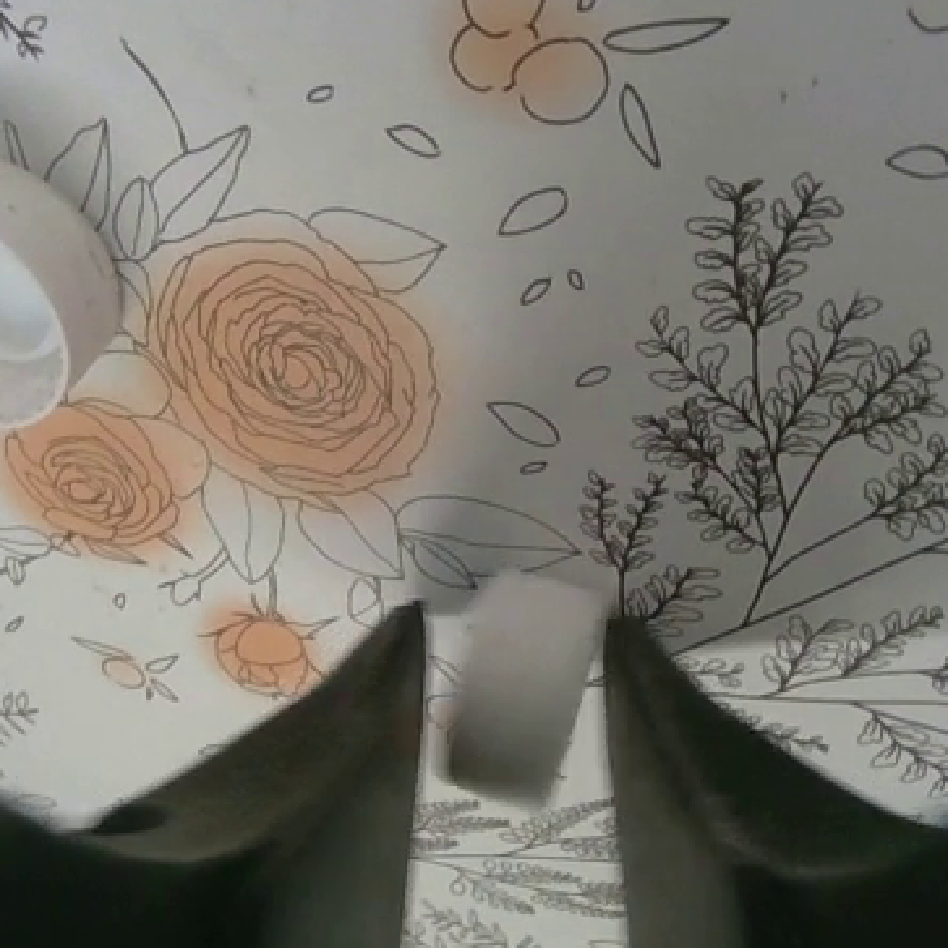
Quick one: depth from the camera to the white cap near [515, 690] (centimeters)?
13.2 cm or so.
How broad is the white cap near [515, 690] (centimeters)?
Approximately 1.7 cm.
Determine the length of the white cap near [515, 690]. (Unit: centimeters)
That's around 3.1 cm.
